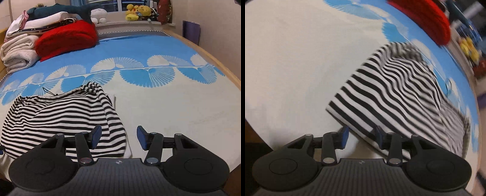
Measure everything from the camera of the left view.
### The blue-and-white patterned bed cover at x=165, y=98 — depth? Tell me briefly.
About 37.2 centimeters from the camera.

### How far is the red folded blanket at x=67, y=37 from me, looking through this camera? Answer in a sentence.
It's roughly 72.7 centimeters from the lens.

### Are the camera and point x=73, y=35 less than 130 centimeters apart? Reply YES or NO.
YES

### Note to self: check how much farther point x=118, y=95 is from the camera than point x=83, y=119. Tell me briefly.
Approximately 10.7 centimeters.

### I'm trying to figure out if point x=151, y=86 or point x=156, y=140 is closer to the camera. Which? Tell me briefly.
Point x=156, y=140, it seems.

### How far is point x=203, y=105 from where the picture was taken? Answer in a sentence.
It's roughly 32.8 centimeters from the lens.

